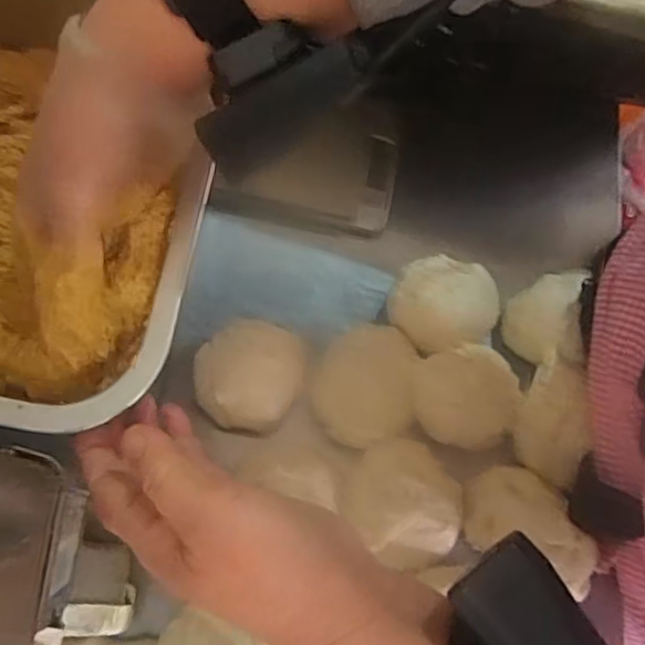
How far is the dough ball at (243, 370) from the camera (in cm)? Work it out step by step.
Opposite edges: (250, 319), (250, 434)
Real span ≈ 7.2 cm
Span in the image = 434 - 319 = 115 px
Focal length ≈ 690 px
Distance from the camera = focal length · real span / span in the image = 690 · 7.2 / 115 = 43.2 cm
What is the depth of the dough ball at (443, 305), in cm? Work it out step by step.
Opposite edges: (386, 305), (501, 305)
Real span ≈ 7.4 cm
Span in the image = 501 - 386 = 115 px
Distance from the camera = focal length · real span / span in the image = 690 · 7.4 / 115 = 44.4 cm
